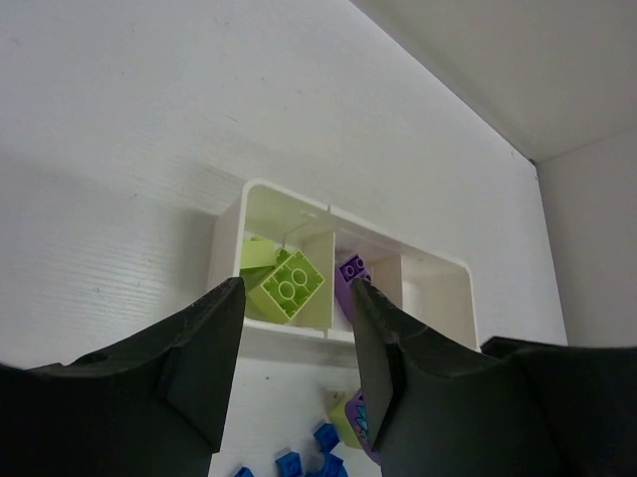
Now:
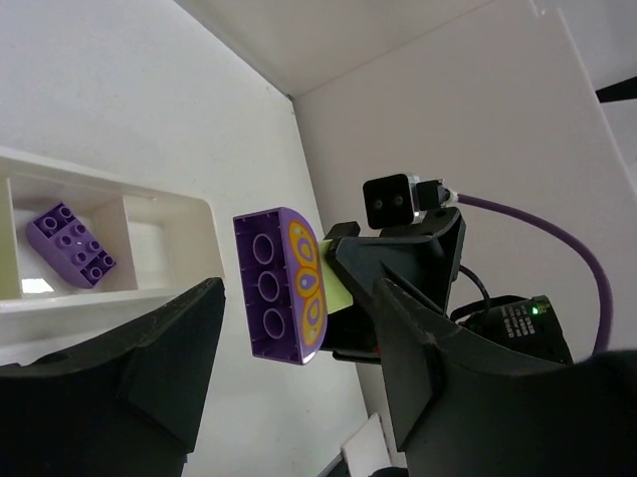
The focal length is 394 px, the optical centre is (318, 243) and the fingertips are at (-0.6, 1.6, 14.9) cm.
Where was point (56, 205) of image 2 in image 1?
[354, 256]
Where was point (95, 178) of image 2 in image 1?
[388, 238]
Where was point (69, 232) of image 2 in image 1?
[361, 280]
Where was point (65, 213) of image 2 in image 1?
[360, 264]
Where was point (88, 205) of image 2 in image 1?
[371, 259]
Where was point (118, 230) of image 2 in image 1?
[393, 284]
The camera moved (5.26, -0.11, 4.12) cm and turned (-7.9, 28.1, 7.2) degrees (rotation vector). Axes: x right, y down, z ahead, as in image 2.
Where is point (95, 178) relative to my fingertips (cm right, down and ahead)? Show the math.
In image 1: (388, 238)
Lens distortion: small
With the camera's turn undone = (388, 238) rotated by (7.9, -28.1, -7.2) degrees = (185, 185)
Disparity in x = 185 − 95 = 90 px
Pixels from centre = 185 − 318 = -133 px
Depth = (focal length × move right − pixels from centre × move ahead) ÷ disparity = (394 × 5.26 − (-133) × 4.12) ÷ 90 = (2072.44 − (-547.96)) ÷ 90 = 2620.4 ÷ 90 = 29.1 cm
Right of the camera ≈ -16.6 cm
Down from the camera ≈ -4.9 cm
From the fingertips = (right, down, depth) − fingertips = (-16.6, -4.9, 29.1) − (-0.6, 1.6, 14.9) = (-16.0, -6.5, 14.2) cm
If I closed now, would that point be between the fingertips? no
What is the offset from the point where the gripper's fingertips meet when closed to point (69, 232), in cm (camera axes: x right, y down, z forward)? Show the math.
In image 1: (361, 280)
Lens distortion: small
With the camera's turn undone = (361, 280) rotated by (7.9, -28.1, -7.2) degrees = (161, 232)
Disparity in x = 161 − 69 = 92 px
Pixels from centre = 161 − 318 = -157 px
Depth = (focal length × move right − pixels from centre × move ahead) ÷ disparity = (394 × 5.26 − (-157) × 4.12) ÷ 92 = (2072.44 − (-646.84)) ÷ 92 = 2719.28 ÷ 92 = 29.6 cm
Right of the camera ≈ -18.9 cm
Down from the camera ≈ -0.9 cm
From the fingertips = (right, down, depth) − fingertips = (-18.9, -0.9, 29.6) − (-0.6, 1.6, 14.9) = (-18.3, -2.5, 14.7) cm
If I closed now, would that point be between the fingertips? no
